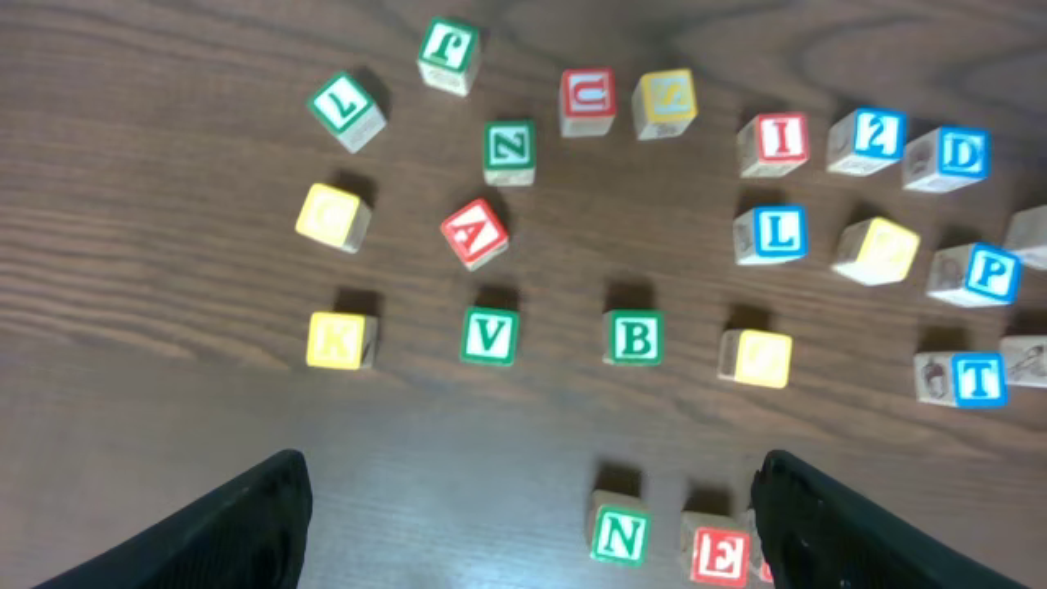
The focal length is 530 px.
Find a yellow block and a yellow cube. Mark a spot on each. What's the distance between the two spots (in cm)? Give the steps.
Yellow block: pixel (332, 205), depth ≈ 30.6 cm
Yellow cube: pixel (754, 350), depth ≈ 30.3 cm
Difference across the image ≈ 25.6 cm
Depth difference = 30.6 - 30.3 = 0.3 cm
Straight-line distance = sqrt(difference across the image^2 + depth difference^2) = sqrt(25.6^2 + 0.3^2) = 25.6 cm
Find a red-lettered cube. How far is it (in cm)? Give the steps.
Position in the image: (475, 231)
Edges: (460, 211), (491, 258)
Size in the image = sqrt((491 - 460)^2 + (258 - 211)^2) = 56 px
True size ≈ 3.2 cm
Depth = focal length * true size / size in the image = 530 * 3.2 / 56 = 30.3 cm
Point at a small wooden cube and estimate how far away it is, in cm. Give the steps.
Position in the image: (344, 107)
Edges: (329, 131), (366, 94)
Size in the image = sqrt((366 - 329)^2 + (131 - 94)^2) = 52 px
True size ≈ 3.1 cm
Depth = focal length * true size / size in the image = 530 * 3.1 / 52 = 31.6 cm
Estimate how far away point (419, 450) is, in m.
0.324
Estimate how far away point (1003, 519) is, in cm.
32.8
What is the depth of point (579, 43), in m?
0.349
